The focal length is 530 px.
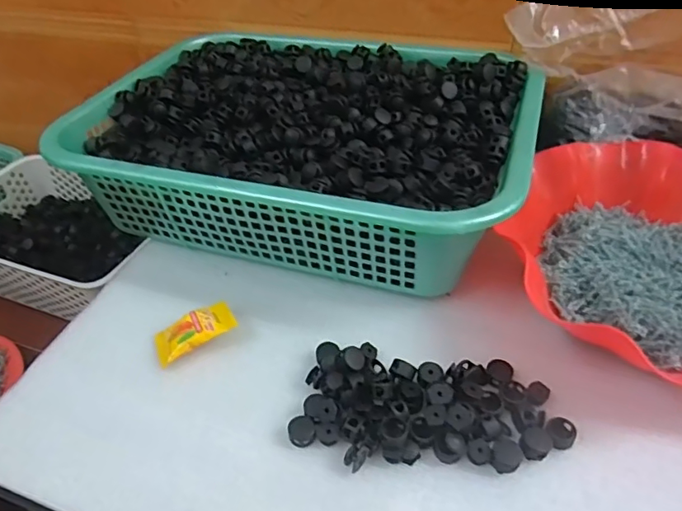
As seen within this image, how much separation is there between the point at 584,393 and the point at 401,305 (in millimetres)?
136

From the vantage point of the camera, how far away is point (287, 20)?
24.35 inches

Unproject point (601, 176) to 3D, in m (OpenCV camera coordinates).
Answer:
(0.216, -0.066, 0.456)

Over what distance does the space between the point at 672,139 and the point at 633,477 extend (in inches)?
11.24

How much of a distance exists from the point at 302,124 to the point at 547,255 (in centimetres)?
23.2

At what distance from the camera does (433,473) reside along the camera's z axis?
31.6 centimetres

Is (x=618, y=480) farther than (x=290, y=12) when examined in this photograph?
No

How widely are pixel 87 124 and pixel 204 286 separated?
19.0 centimetres

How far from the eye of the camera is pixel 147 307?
1.353 feet

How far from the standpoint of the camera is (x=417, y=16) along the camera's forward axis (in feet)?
1.795

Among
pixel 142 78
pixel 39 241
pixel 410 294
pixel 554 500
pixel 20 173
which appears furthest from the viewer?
pixel 20 173

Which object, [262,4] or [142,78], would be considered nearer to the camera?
[142,78]

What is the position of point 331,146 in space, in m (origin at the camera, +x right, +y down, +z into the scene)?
(-0.008, -0.092, 0.449)

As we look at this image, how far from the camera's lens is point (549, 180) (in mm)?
448

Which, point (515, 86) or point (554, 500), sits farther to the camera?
point (515, 86)

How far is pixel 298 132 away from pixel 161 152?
123 millimetres

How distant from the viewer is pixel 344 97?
470mm

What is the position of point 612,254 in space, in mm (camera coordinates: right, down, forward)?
(200, -1, 406)

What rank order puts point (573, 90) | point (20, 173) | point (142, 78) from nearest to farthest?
1. point (573, 90)
2. point (142, 78)
3. point (20, 173)

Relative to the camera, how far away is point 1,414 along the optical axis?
353 mm

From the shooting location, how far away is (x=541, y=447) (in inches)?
12.50

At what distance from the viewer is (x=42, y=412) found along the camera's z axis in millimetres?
356

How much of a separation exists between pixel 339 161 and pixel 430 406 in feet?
0.660
